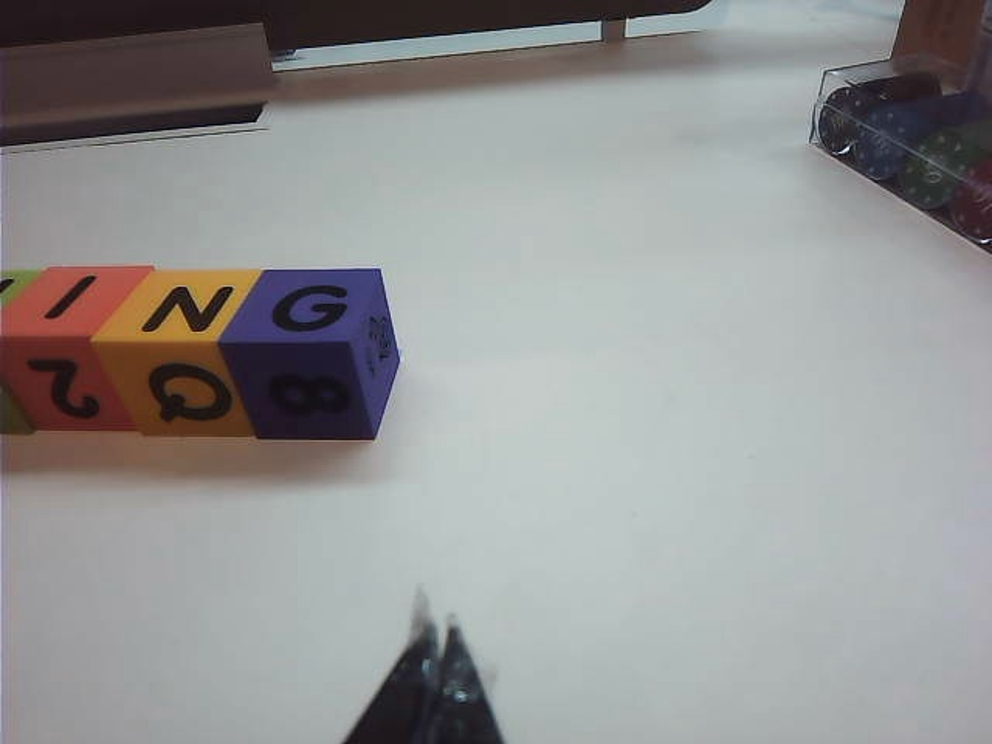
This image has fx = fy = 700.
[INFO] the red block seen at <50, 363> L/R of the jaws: Left.
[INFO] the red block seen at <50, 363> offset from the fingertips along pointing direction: 19.0 cm.
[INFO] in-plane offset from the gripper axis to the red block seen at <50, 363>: Left 18.7 cm and down 7.2 cm.
